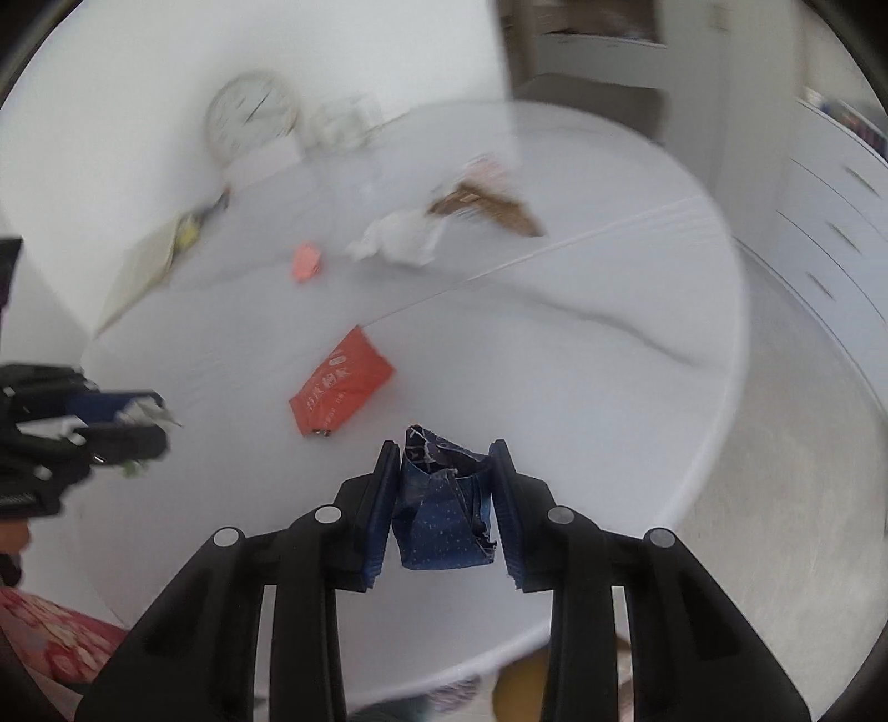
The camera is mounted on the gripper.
Width of the orange wrapper at pixel (353, 372) please.
1) 1.1 cm 2) 2.1 cm 3) 3.8 cm
3) 3.8 cm
nearer the camera? the orange wrapper at pixel (353, 372) or the clock at pixel (254, 111)
1) the orange wrapper 2) the clock
1) the orange wrapper
What's the length of the vector from the orange wrapper at pixel (353, 372) to the clock at pixel (254, 111)?
1) 84.5 cm 2) 150.6 cm
1) 84.5 cm
